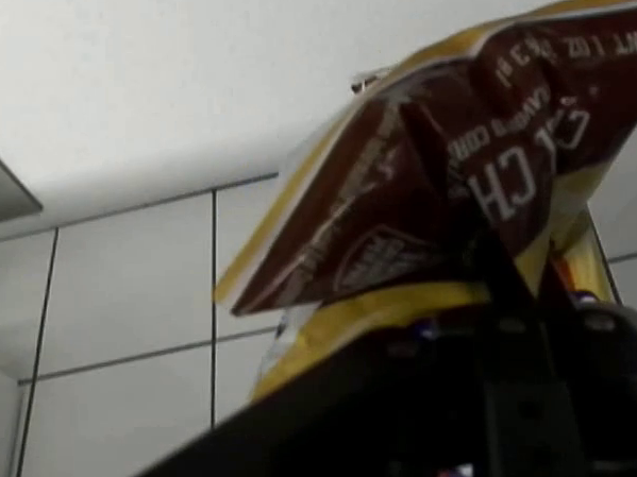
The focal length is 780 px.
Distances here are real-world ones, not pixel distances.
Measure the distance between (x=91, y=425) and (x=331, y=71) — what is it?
0.431 meters

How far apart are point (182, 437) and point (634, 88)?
2.285ft

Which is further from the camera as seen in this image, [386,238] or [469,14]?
[469,14]

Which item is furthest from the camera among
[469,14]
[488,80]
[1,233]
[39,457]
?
[1,233]

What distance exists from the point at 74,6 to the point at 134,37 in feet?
0.194

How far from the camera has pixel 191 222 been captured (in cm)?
91.4

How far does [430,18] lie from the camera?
2.428 ft

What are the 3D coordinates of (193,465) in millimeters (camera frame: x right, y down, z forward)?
(-15, 28, 97)

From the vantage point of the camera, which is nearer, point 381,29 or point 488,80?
point 488,80

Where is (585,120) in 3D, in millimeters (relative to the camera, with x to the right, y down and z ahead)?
(50, -22, 140)

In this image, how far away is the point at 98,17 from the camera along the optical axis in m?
0.715

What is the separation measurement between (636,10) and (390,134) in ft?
0.166

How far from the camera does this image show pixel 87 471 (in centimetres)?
77.8

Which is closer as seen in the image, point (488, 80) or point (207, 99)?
point (488, 80)

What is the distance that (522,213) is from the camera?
0.446 feet

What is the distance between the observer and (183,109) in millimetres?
819

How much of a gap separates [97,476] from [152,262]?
0.777 feet

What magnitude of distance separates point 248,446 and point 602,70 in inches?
3.57

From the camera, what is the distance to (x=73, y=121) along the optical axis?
823 millimetres

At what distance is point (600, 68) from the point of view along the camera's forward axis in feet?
0.448

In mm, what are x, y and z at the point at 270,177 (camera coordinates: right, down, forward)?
(-56, -72, 921)

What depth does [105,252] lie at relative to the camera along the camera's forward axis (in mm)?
922

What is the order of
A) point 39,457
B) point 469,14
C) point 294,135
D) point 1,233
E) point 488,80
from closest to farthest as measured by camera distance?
point 488,80 → point 469,14 → point 39,457 → point 294,135 → point 1,233
